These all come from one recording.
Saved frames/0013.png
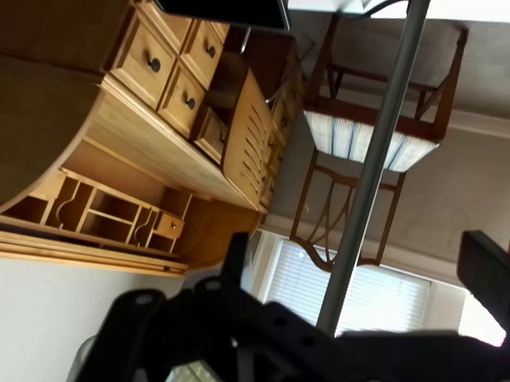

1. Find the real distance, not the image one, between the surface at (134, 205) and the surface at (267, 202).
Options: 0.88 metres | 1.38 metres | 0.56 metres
0.56 metres
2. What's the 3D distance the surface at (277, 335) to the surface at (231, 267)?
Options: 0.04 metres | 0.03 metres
0.04 metres
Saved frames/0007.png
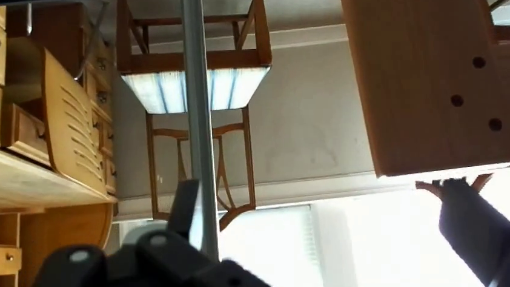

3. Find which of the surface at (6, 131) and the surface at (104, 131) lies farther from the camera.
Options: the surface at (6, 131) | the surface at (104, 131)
the surface at (104, 131)
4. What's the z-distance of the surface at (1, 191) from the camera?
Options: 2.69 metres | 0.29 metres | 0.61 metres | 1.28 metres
1.28 metres
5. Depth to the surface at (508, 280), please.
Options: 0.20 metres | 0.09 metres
0.09 metres
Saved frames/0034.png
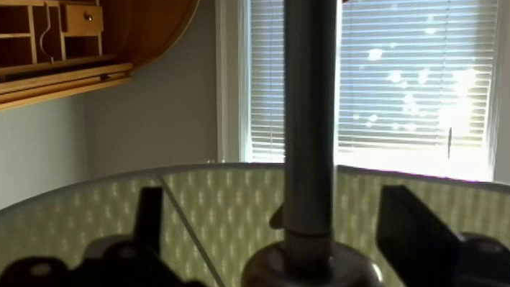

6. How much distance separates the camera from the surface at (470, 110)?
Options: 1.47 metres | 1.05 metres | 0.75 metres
1.47 metres
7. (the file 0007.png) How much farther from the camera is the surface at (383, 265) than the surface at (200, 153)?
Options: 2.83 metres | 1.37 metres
1.37 metres
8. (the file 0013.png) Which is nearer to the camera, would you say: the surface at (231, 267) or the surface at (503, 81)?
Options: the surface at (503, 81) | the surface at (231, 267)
the surface at (231, 267)
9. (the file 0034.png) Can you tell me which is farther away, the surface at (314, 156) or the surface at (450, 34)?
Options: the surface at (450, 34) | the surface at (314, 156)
the surface at (450, 34)
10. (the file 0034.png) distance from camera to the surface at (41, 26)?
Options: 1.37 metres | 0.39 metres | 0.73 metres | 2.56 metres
1.37 metres
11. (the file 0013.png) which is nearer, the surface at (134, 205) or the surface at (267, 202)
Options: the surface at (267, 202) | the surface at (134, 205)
the surface at (134, 205)
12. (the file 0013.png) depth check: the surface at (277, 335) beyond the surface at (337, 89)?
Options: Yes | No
No
